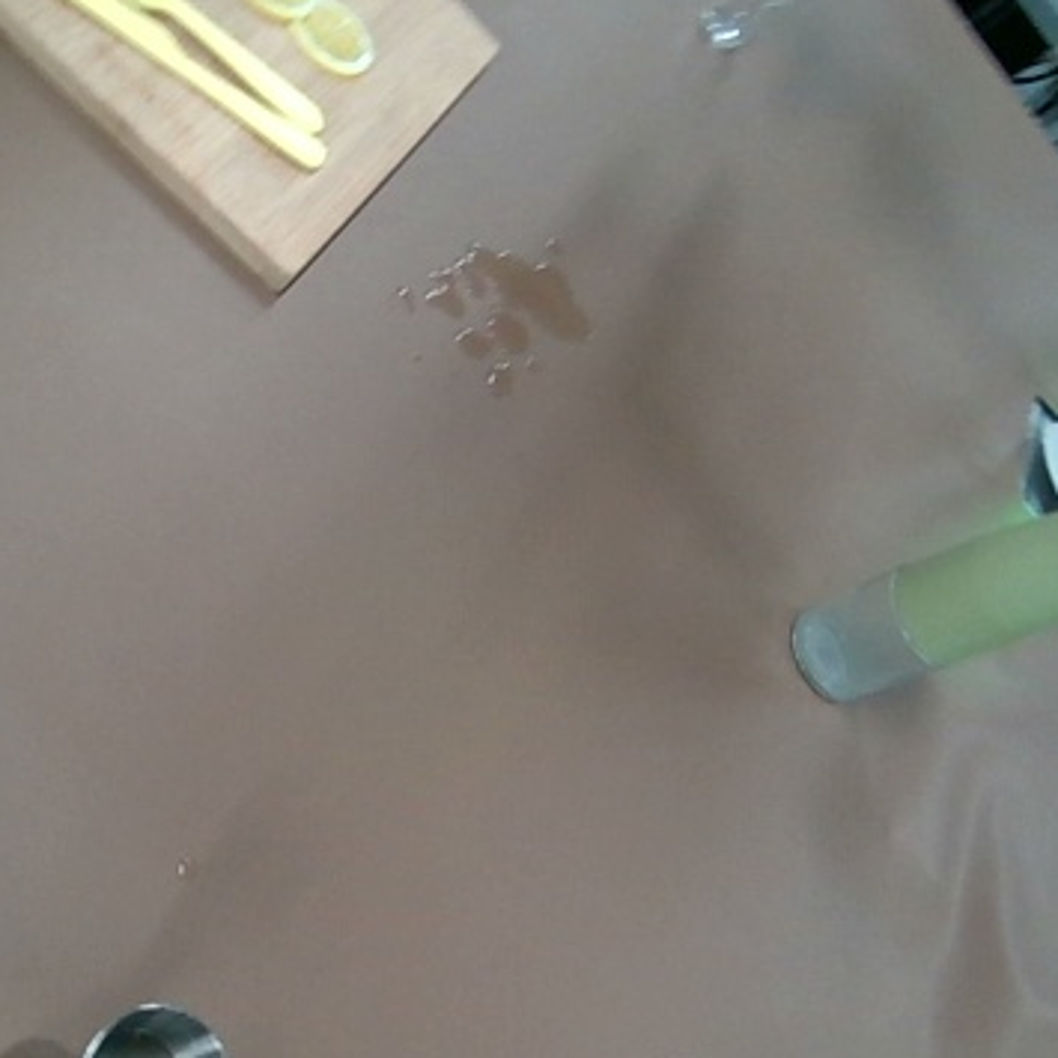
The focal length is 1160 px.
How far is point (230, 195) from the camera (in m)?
0.616
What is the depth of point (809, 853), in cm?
73.8
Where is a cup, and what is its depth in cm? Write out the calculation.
Location: (964, 603)
Edges: (966, 545), (1003, 642)
Span in pixels = √((1003 - 966)² + (642 - 545)²) = 104 px
Physical span ≈ 6.4 cm
Depth = focal length · physical span / span in pixels = 1160 · 6.4 / 104 = 71.4 cm
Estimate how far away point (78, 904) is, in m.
0.464
